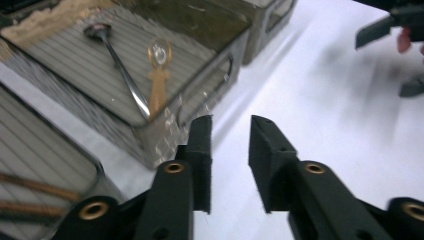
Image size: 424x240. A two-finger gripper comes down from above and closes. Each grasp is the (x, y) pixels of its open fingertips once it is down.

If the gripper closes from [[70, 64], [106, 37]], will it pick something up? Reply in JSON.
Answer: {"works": false, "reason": "finger_hits_object"}

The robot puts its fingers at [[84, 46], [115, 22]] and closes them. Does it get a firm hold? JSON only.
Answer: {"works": true}

